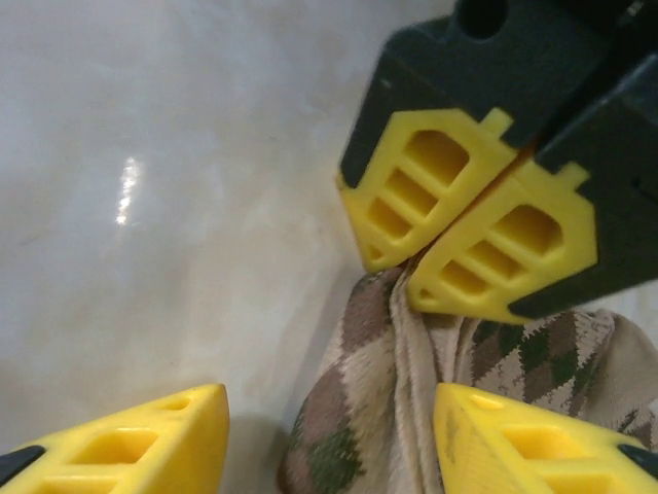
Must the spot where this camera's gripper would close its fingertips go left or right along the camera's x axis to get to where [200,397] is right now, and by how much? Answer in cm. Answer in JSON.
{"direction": "left", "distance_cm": 2.6}

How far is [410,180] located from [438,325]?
1.94 inches

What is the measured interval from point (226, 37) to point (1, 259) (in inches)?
2.71

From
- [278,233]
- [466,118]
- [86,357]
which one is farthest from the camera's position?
[278,233]

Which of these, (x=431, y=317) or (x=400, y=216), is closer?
(x=400, y=216)

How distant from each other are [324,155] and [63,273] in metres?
0.07

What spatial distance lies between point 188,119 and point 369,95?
0.156ft

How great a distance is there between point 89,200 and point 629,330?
0.633 feet

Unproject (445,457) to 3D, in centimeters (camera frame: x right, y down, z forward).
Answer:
(2.5, 4.4, 8.6)

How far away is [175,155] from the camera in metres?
0.09

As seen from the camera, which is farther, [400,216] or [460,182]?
[400,216]

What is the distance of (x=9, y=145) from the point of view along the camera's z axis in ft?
0.25

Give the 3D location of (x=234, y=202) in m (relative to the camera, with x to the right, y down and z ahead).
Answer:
(-0.023, -0.012, 0.098)

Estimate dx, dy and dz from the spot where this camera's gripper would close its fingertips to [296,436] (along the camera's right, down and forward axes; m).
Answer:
(-0.008, 0.007, -0.002)

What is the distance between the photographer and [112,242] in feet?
0.27

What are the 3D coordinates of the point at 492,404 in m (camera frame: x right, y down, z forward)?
(0.032, 0.030, 0.079)

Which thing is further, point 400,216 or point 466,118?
point 400,216

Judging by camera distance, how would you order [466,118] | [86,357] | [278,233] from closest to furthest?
[466,118] → [86,357] → [278,233]

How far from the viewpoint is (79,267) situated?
0.08m

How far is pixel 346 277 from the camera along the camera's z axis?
0.374 feet

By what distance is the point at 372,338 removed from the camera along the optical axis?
3.75 inches

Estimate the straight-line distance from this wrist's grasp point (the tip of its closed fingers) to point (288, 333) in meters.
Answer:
0.02

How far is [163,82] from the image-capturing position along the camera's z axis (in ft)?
0.29

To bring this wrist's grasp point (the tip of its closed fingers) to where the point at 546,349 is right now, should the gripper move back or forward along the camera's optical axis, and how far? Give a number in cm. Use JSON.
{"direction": "forward", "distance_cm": 4.4}

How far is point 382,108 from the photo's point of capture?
0.216 ft

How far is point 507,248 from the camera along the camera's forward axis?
69 millimetres

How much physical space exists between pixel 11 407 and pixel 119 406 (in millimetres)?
18
